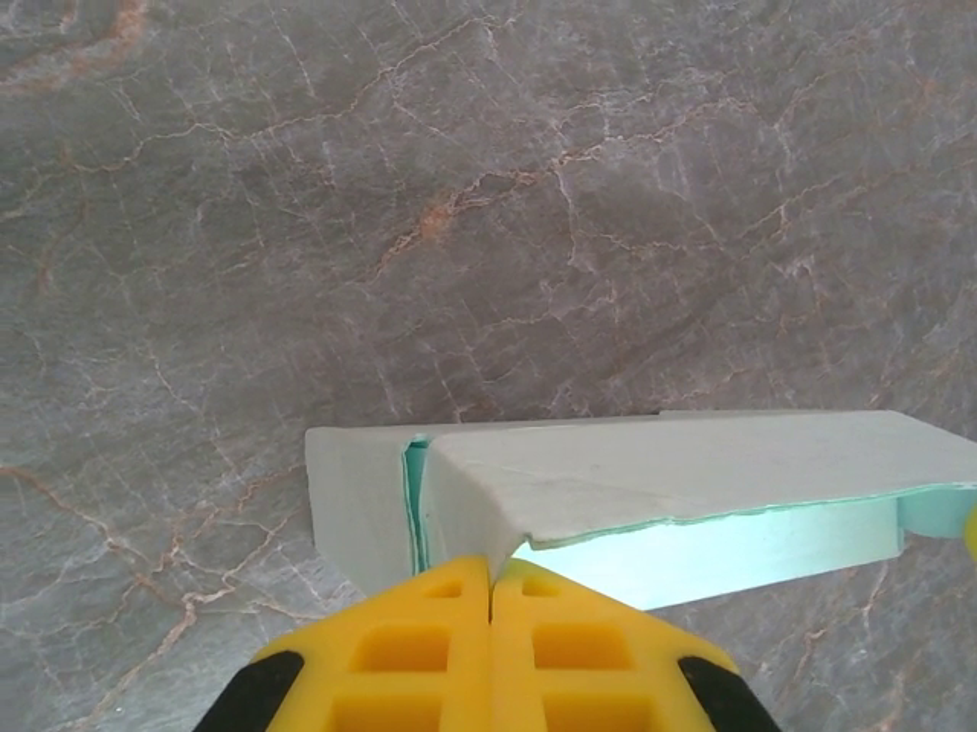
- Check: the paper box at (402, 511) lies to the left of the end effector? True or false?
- true
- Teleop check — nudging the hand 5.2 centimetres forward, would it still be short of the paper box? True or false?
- false
